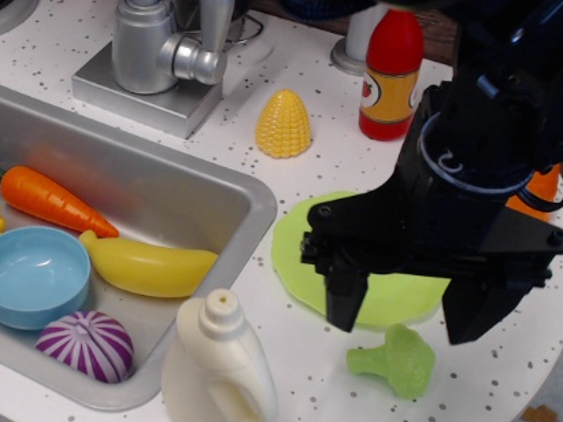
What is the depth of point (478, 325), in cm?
35.3
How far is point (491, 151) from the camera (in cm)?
27.0
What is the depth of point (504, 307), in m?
0.34
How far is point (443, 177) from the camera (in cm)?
28.4
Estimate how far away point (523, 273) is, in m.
0.33
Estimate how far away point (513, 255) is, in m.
0.33
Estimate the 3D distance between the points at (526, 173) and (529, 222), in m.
0.05
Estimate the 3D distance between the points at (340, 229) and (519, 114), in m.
0.09
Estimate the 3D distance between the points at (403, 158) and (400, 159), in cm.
0.4
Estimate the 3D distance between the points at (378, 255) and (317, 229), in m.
0.03
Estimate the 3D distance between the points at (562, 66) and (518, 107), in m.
0.02
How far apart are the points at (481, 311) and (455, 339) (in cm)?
2.7
